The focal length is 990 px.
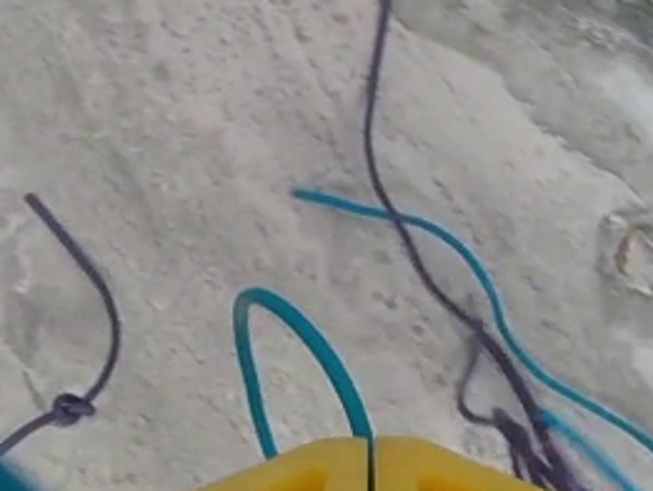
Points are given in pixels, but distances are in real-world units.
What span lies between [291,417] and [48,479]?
0.05 metres

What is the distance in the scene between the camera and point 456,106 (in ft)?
0.74

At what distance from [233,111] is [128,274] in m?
0.04

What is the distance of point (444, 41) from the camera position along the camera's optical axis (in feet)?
0.75

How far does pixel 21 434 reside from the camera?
19.4 cm

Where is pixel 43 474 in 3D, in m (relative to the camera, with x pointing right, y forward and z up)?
(-0.054, 0.195, -0.043)

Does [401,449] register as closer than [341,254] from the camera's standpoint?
Yes

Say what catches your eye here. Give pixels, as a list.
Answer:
- blue cable (311,329)

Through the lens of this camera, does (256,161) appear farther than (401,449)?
Yes

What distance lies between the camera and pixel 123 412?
200 mm

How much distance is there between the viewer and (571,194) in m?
0.23

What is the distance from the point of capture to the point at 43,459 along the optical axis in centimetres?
19.6

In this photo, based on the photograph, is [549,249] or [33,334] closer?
[33,334]

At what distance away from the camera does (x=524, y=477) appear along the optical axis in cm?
22.2

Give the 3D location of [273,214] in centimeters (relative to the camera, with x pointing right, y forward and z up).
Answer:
(-1.1, 21.2, 0.7)

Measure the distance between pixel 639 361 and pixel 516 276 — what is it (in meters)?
0.04

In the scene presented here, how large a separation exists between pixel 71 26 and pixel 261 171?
0.05m

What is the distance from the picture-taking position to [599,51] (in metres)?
0.24
